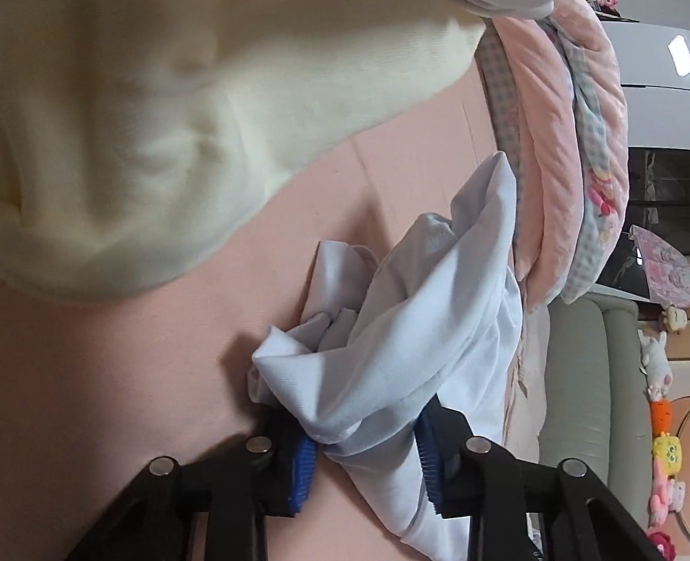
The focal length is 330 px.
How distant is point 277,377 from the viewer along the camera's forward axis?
0.266ft

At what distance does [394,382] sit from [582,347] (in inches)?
59.25

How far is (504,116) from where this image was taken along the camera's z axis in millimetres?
643

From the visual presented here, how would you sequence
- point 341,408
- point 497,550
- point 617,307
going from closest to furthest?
point 497,550 → point 341,408 → point 617,307

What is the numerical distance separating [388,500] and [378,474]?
0.075ft

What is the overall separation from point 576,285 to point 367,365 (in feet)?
3.15

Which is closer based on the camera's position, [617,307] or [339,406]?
[339,406]

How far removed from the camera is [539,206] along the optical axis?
67.3 centimetres

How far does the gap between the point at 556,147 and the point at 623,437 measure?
1.10 m

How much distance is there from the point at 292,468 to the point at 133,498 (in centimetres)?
4.3

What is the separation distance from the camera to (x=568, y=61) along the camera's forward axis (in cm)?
48.8

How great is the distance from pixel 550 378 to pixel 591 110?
1.02m

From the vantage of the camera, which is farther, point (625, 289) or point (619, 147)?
point (625, 289)

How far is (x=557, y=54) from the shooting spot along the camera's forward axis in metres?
0.46

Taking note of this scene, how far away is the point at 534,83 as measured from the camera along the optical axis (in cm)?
52.0

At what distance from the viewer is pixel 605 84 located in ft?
1.51

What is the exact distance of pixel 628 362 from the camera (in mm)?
1022

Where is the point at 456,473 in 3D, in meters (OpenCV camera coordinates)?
(0.027, 0.048, 0.067)

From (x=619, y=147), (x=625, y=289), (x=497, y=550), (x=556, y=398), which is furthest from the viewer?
(x=625, y=289)

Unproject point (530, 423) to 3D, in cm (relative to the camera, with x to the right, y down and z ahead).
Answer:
(48.6, 37.5, 70.3)

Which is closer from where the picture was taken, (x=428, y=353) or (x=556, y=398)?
(x=428, y=353)

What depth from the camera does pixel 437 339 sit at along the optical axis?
83 mm

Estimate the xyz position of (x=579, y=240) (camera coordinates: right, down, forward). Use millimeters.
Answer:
(603, -111, 684)
